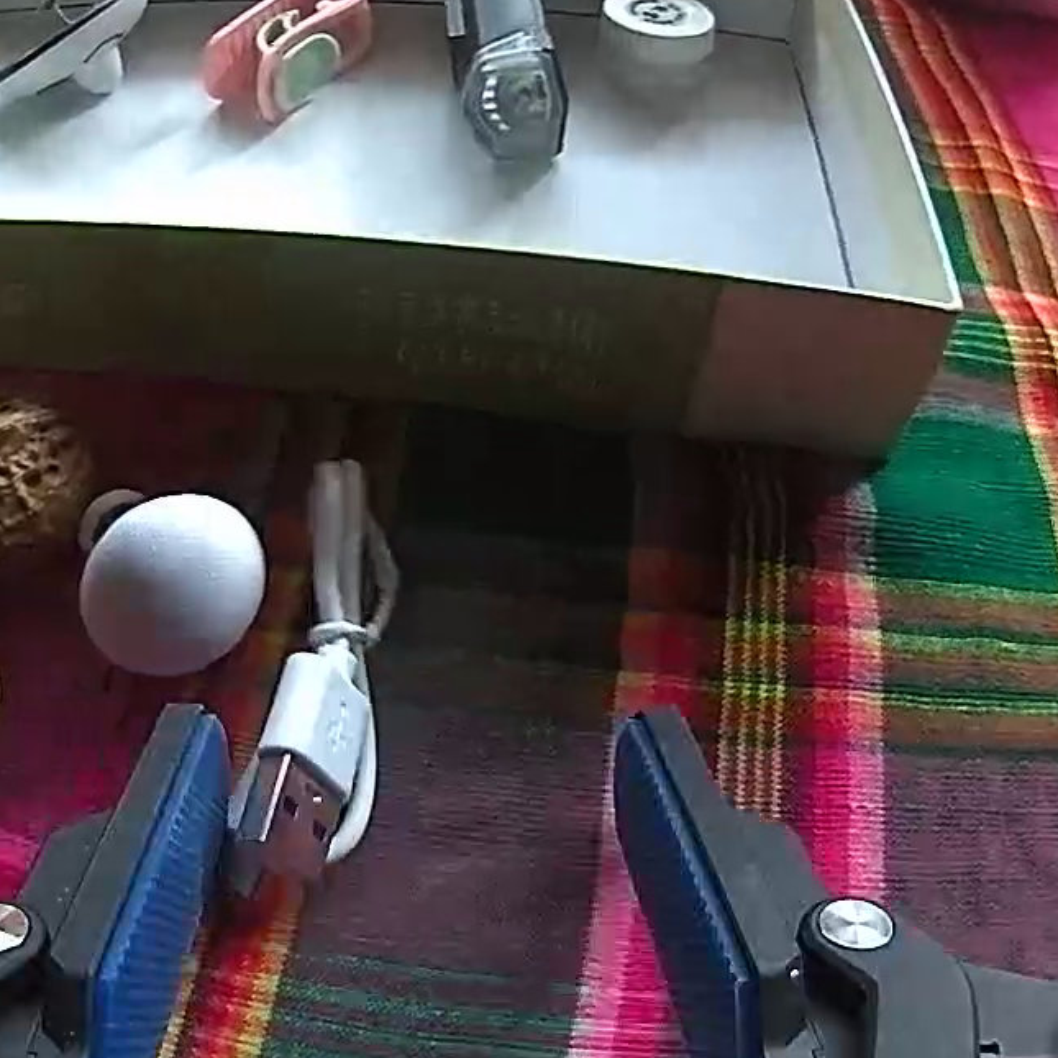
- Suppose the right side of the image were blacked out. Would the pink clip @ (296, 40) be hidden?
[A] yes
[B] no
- B
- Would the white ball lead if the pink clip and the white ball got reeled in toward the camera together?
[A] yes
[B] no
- A
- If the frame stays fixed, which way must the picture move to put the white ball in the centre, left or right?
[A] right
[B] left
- A
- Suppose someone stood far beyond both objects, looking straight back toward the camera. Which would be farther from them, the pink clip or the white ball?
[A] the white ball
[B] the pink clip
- A
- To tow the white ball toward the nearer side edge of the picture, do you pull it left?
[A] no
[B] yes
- B
